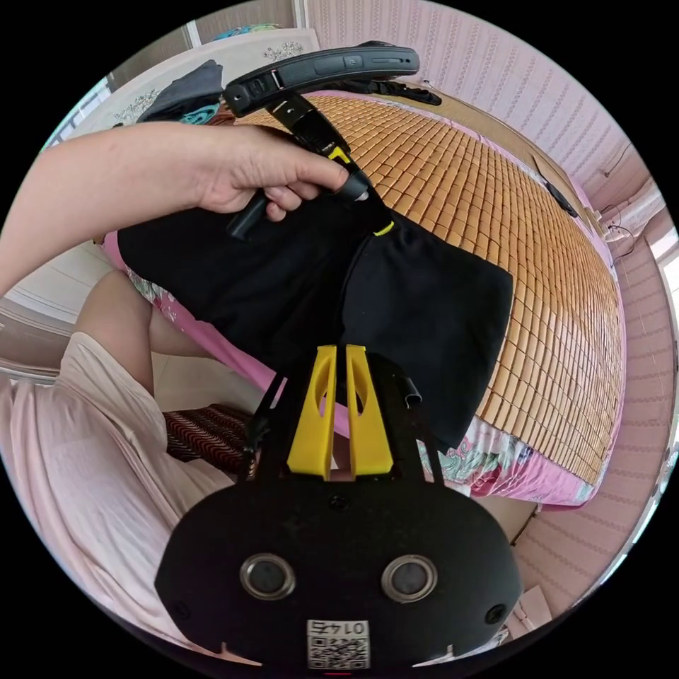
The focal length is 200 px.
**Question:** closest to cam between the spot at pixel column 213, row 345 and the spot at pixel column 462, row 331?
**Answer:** the spot at pixel column 462, row 331

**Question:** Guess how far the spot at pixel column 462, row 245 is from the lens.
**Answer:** about 9.0 in

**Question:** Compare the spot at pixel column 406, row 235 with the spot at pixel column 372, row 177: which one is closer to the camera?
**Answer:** the spot at pixel column 406, row 235

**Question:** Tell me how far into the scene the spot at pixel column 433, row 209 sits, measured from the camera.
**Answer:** about 9.5 in

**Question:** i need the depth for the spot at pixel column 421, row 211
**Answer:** about 9.4 in

